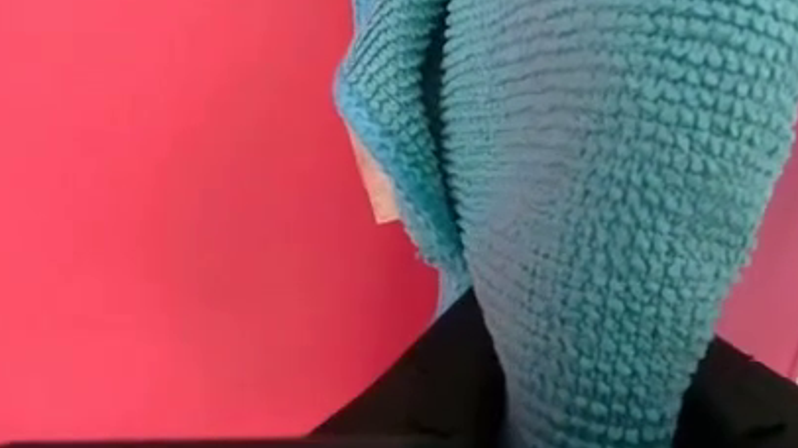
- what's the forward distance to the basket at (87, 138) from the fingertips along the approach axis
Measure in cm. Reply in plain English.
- In the pointing direction, the distance still to close between the jaws and the basket at (87, 138) is 2.6cm.
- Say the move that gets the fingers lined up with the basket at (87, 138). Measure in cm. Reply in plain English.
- The lateral and vertical move bringing the gripper in line with the basket at (87, 138) is 9.0cm to the left and 2.4cm up.
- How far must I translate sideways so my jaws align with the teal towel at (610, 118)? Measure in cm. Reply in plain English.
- Centering the tool tip on the teal towel at (610, 118) calls for a sideways translation of 0.3cm to the right.
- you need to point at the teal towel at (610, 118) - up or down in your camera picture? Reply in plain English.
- Seen from the hand camera, aiming at the teal towel at (610, 118) calls for a shift up.
